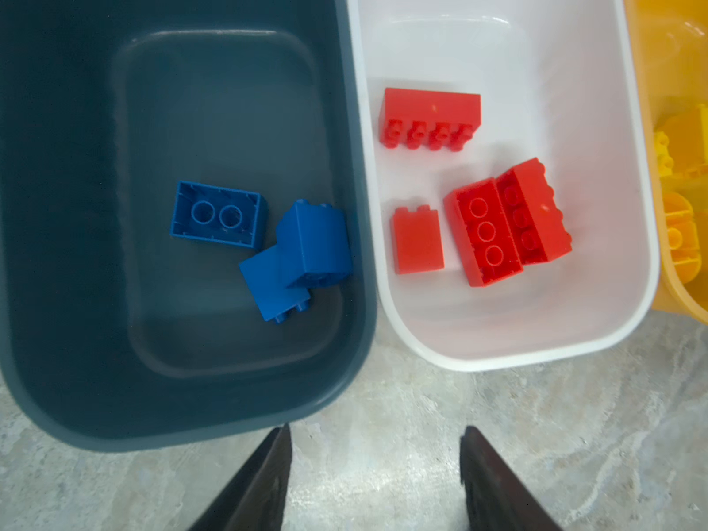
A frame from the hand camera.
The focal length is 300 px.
which one closer to camera, the spot at pixel (365, 240) or the spot at pixel (136, 232)?
A. the spot at pixel (365, 240) B. the spot at pixel (136, 232)
-> A.
What is the distance between the camera and the spot at pixel (223, 391)?
A. 30 cm B. 83 cm C. 18 cm D. 50 cm
-> C.
Measure the dark blue tub at pixel (49, 230) to the spot at pixel (208, 481), straight line.
A. 33 cm B. 16 cm
-> B.
Calculate the distance from the spot at pixel (638, 421) to the spot at pixel (223, 391).
A. 31 cm B. 60 cm C. 226 cm D. 116 cm
-> A.
